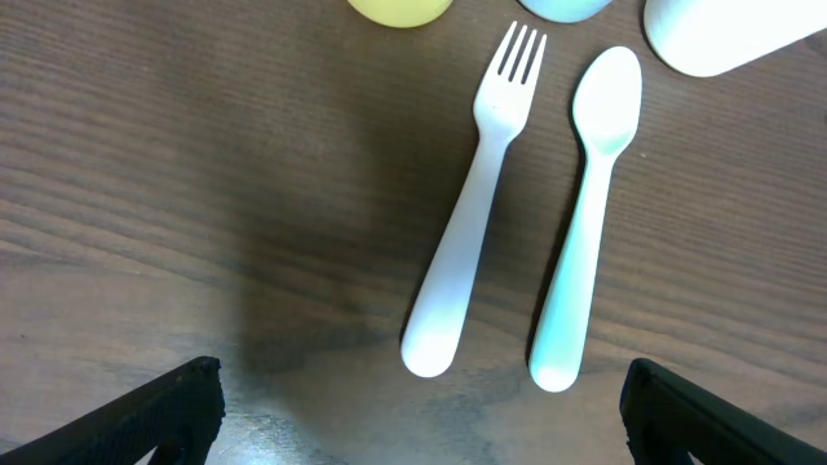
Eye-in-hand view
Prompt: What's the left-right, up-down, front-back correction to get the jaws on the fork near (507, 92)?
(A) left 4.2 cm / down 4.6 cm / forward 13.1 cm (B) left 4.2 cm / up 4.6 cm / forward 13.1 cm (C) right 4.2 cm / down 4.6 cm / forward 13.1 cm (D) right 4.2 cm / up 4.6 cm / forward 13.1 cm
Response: (D)

